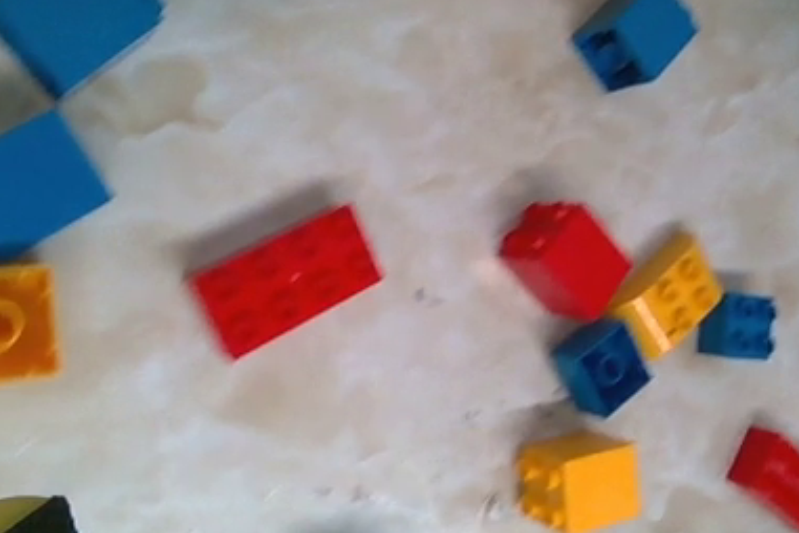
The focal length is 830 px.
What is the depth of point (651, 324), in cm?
37.2
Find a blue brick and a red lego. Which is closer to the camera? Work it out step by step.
Blue brick: at (76, 13), depth ≈ 24.6 cm
Red lego: at (269, 288), depth ≈ 28.6 cm
Comparison: 24.6 < 28.6
Closer: blue brick
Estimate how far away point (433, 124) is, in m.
0.339
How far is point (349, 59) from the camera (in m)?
0.322
